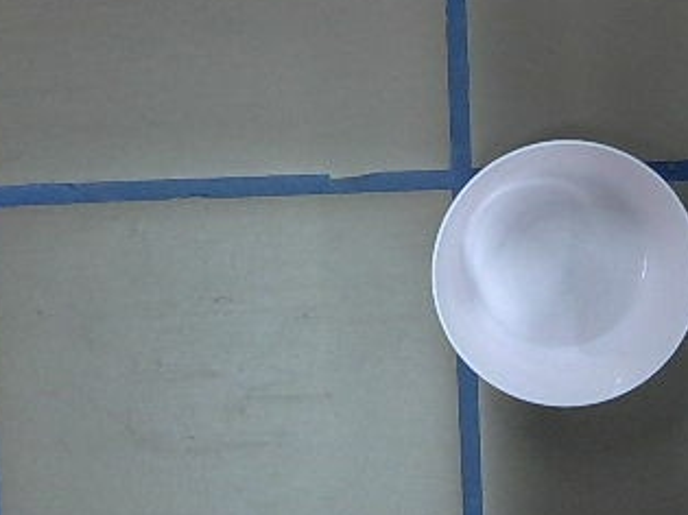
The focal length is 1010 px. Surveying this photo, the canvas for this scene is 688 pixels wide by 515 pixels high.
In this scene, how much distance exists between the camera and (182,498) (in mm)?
520

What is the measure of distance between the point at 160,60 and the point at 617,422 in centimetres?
28.2

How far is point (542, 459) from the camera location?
1.625ft

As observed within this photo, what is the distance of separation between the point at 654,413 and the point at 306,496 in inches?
6.90

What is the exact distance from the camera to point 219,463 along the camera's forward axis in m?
0.515

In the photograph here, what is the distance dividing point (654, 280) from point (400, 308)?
0.400 ft

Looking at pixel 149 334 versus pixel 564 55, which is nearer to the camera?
pixel 564 55

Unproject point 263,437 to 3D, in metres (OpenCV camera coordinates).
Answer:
(-0.039, 0.088, 0.511)

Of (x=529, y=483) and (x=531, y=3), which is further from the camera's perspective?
(x=529, y=483)

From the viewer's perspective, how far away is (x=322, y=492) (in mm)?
511

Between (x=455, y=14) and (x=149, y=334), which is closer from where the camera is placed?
(x=455, y=14)

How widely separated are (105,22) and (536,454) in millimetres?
294

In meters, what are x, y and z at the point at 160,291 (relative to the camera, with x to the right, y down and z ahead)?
(-0.088, 0.016, 0.507)

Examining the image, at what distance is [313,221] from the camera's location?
49.4 cm

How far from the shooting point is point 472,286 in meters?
0.483

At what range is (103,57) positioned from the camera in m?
0.496

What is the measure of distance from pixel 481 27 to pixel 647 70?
8.2cm

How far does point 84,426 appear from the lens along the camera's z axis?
0.521 metres

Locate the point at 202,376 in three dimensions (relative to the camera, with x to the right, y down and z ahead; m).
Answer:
(-0.068, 0.058, 0.510)

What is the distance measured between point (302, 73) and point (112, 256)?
0.421 ft

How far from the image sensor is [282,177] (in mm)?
493
